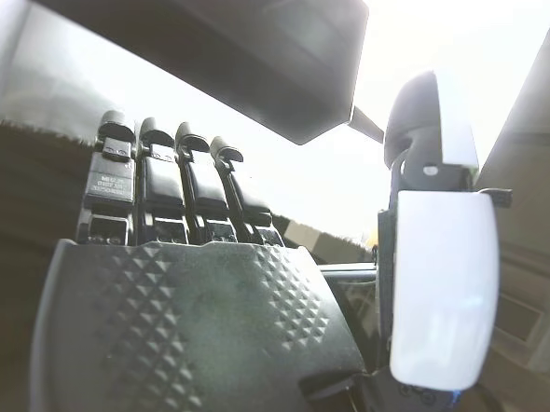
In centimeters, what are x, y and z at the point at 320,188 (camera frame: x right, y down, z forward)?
(7.7, -2.9, 53.5)

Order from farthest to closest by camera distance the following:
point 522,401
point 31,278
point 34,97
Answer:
point 522,401 > point 31,278 > point 34,97

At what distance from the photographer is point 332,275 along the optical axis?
1.665ft

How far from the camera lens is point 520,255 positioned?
1468mm

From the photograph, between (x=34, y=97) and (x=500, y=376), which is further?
(x=500, y=376)

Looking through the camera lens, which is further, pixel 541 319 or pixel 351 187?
pixel 541 319

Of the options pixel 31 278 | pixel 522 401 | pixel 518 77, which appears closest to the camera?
pixel 31 278

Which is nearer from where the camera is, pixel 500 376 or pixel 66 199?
pixel 66 199

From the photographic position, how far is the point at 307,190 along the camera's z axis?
1.737 feet

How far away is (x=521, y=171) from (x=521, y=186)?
3.35 inches

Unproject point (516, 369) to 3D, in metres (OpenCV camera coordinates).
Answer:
(1.173, 0.790, 1.376)

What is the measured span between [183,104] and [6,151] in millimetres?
435

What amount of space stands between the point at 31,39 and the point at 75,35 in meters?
0.043

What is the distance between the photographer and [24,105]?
1.172 feet

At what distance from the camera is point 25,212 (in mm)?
564

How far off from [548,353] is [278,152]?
169.0 centimetres

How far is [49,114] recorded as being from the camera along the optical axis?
1.228ft

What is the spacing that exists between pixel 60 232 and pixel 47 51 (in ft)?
1.156

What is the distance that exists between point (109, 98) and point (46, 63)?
7.0 cm

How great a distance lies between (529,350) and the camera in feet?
4.435

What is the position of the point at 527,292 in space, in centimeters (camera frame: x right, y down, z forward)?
(122.1, 41.4, 140.9)

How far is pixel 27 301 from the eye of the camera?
47.8 centimetres

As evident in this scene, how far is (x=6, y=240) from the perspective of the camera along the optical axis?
0.515 m
